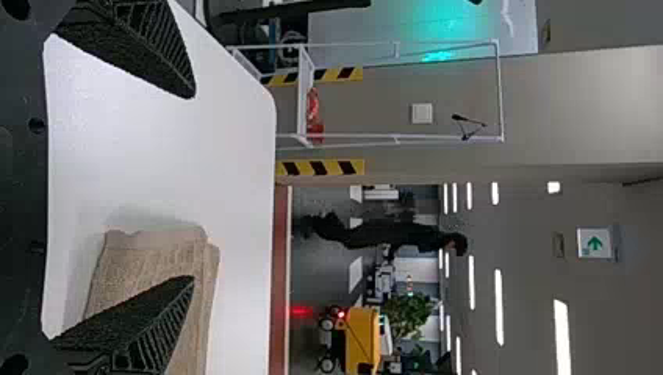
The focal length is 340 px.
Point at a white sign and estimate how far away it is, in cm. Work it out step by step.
Position in the image: (594, 238)
Opposite edges: (595, 228), (595, 257)
Apparent size = 257 - 228 = 29 px
True size ~ 22.2 cm
Distance from the camera = focal length * true size / apparent size = 340 * 22.2 / 29 = 260.3 cm
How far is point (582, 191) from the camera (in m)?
3.166
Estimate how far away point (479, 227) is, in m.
7.527
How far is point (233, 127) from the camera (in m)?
0.478
